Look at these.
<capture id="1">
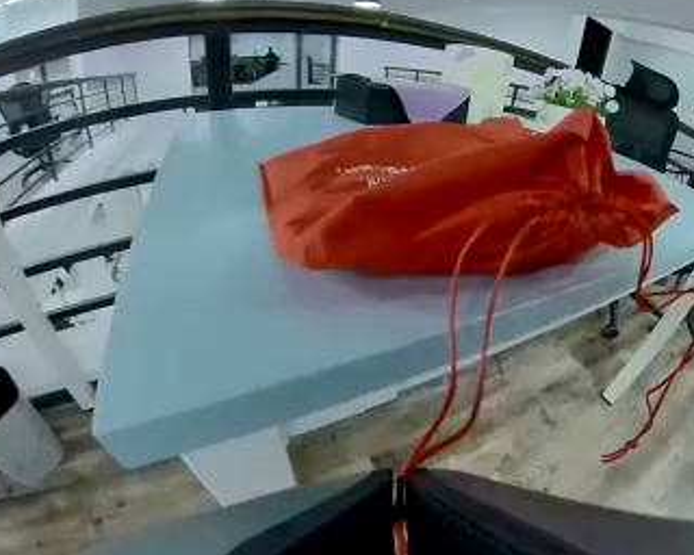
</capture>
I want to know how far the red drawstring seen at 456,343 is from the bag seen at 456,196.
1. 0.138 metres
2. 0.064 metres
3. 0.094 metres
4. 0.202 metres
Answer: 2.
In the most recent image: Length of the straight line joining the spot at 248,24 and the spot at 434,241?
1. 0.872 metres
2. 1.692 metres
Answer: 1.
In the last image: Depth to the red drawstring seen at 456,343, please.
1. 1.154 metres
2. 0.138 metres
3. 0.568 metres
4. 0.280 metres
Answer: 2.
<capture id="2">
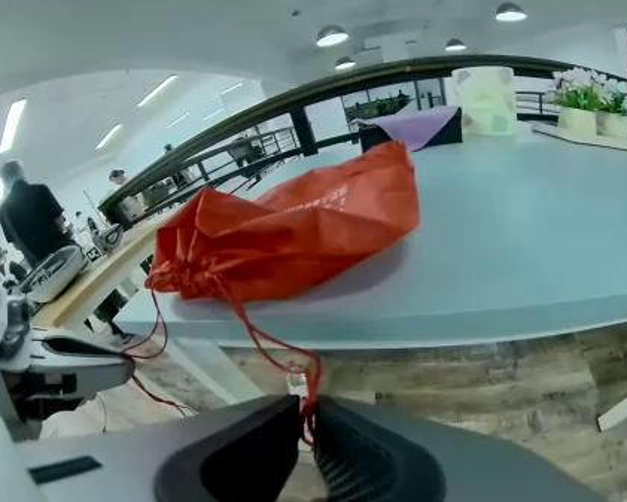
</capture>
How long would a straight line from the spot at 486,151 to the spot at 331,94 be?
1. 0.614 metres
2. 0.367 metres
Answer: 1.
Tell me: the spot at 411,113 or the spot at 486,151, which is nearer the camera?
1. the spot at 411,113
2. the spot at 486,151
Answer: 2.
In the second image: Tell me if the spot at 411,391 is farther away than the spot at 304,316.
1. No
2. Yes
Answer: 2.
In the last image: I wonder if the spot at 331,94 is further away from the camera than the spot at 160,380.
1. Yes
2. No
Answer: 2.
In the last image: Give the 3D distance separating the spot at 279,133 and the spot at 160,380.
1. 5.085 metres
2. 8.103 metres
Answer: 1.
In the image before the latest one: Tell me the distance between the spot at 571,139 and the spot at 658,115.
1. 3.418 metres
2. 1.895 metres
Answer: 2.
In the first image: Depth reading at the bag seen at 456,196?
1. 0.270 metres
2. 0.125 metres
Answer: 2.
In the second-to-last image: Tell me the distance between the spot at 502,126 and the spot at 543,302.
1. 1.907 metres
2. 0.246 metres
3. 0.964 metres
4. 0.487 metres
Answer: 2.
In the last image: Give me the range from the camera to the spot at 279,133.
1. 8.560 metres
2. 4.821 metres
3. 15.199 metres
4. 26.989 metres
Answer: 2.
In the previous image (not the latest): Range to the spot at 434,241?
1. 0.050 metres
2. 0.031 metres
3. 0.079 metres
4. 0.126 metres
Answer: 4.
